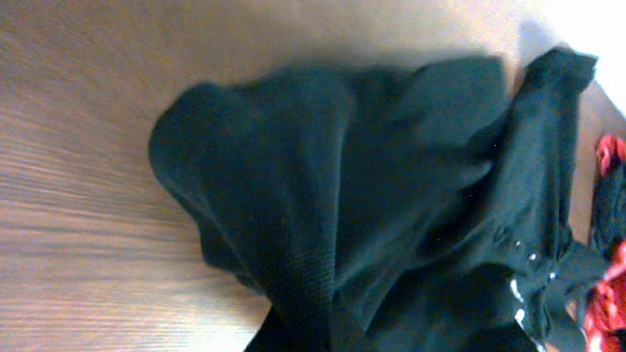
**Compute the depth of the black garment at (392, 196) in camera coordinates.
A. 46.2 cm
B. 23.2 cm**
B

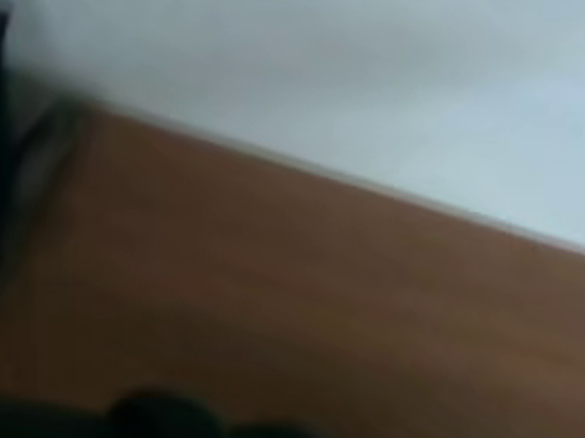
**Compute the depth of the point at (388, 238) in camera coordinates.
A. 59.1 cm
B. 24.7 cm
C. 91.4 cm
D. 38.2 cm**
A

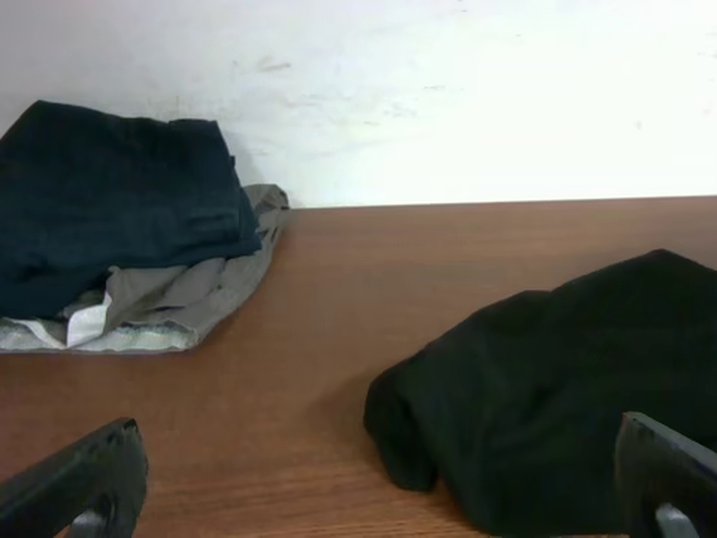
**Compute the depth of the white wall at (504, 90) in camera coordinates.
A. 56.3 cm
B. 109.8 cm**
A

